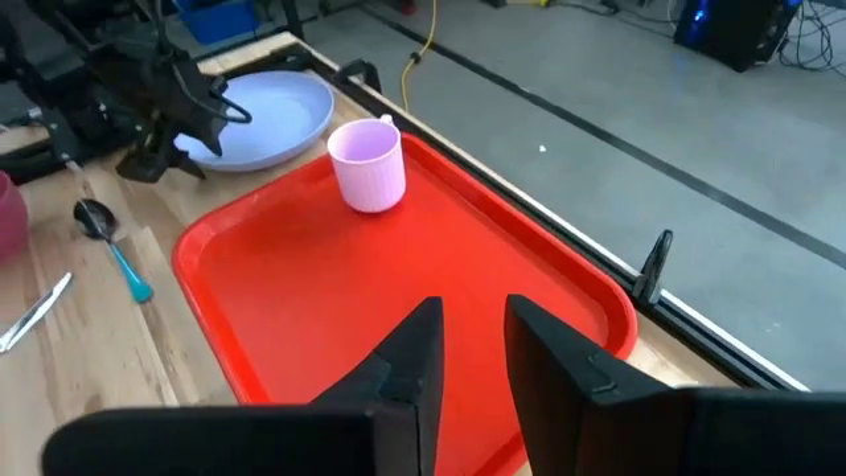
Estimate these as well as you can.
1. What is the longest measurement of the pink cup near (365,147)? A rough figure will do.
I'd put the pink cup near (365,147) at 114 mm.
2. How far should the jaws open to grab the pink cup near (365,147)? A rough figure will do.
Close to 80 mm.
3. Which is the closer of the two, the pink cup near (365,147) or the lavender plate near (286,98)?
Should be the pink cup.
